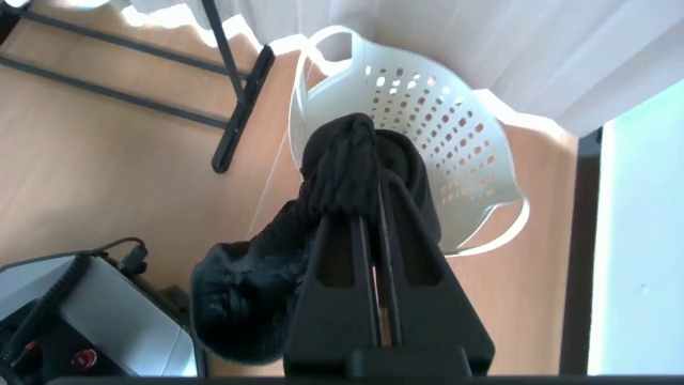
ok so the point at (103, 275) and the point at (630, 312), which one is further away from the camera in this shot the point at (630, 312)
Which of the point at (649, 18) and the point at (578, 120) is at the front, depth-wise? the point at (649, 18)
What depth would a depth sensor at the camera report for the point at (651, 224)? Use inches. approx. 28.6 inches
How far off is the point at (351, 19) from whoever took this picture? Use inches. approx. 34.2 inches
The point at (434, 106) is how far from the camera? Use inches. approx. 30.2 inches
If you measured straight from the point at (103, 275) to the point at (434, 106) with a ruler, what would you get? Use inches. approx. 28.2 inches
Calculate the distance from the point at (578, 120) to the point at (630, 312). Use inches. approx. 19.8 inches
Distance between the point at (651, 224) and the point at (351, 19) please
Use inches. approx. 31.9 inches
